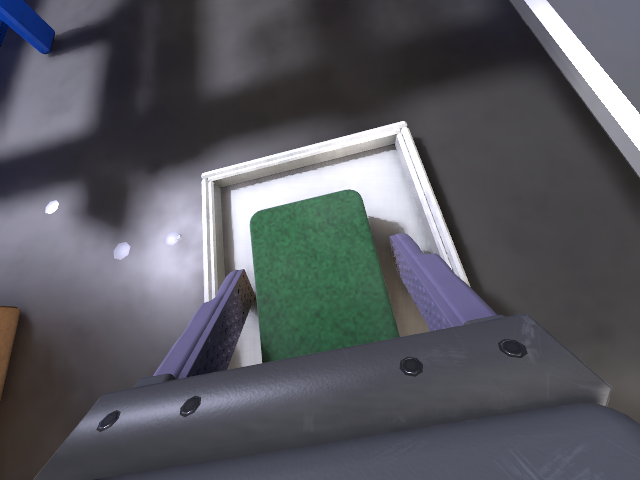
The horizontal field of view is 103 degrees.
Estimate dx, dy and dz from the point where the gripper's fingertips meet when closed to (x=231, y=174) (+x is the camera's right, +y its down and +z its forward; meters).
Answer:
(-0.063, -0.063, 0.029)

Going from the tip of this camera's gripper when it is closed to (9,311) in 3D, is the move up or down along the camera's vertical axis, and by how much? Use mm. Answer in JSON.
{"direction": "down", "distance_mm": 35}

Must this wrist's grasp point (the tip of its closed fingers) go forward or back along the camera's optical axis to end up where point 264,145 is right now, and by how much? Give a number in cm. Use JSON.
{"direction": "forward", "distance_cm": 5.3}

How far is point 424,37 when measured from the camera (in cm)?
21.6

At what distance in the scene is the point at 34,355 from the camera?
0.579ft

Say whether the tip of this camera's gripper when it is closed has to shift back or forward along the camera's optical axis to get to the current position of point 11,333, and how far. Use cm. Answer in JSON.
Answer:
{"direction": "forward", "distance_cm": 2.9}

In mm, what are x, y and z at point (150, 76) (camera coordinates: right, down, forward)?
(-171, -165, 256)

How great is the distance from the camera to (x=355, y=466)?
4.0cm

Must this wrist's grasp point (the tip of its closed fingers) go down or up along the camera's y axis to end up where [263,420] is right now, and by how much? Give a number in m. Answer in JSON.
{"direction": "down", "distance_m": 0.020}

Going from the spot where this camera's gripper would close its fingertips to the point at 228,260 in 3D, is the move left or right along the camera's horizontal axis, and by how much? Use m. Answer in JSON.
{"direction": "left", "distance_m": 0.062}

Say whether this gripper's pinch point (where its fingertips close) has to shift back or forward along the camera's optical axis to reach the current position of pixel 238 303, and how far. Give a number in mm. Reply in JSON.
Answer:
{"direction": "back", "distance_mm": 18}

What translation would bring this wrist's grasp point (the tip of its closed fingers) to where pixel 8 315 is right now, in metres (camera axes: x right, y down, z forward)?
(-0.221, 0.038, 0.029)

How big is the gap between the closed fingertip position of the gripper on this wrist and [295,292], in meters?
0.030

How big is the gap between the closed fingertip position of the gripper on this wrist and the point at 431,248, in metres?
0.069

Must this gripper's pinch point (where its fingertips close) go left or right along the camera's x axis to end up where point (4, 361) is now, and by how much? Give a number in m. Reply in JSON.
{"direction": "left", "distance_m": 0.215}

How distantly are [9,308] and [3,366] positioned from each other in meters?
0.039

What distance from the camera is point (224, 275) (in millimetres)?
168

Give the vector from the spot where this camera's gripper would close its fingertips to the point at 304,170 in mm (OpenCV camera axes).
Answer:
(-11, -67, 35)
